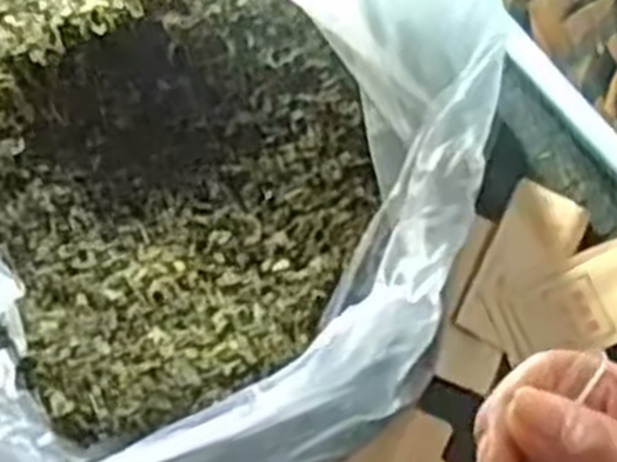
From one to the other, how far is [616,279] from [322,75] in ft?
0.763

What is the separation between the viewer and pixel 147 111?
61.8 centimetres

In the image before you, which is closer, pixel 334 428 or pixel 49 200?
pixel 334 428

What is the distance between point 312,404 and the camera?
1.577 feet

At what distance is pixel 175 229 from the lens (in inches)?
23.77

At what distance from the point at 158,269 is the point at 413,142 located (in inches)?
6.27

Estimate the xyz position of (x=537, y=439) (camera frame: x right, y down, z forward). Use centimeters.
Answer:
(6.6, 6.0, 29.3)

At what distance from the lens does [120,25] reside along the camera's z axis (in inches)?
22.82

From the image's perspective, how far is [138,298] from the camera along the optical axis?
1.848 ft

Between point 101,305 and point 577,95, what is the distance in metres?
0.304

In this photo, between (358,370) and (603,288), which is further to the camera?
(603,288)

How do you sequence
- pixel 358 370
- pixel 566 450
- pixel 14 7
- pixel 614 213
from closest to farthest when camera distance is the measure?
pixel 566 450
pixel 358 370
pixel 14 7
pixel 614 213

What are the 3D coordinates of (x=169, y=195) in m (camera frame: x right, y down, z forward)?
(-0.082, -0.021, 0.615)

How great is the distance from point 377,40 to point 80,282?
210 millimetres

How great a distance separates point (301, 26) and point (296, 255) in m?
0.130

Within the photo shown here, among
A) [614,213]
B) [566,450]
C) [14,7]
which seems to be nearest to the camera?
[566,450]

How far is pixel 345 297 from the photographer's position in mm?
525

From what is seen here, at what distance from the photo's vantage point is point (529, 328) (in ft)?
2.114

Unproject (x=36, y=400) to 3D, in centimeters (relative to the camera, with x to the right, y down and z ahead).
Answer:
(-12.7, 7.9, 49.5)

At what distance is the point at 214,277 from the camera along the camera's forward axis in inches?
22.93

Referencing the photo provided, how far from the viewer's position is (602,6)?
64.9 centimetres

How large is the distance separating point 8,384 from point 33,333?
0.157 feet

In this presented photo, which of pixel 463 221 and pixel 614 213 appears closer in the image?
pixel 463 221
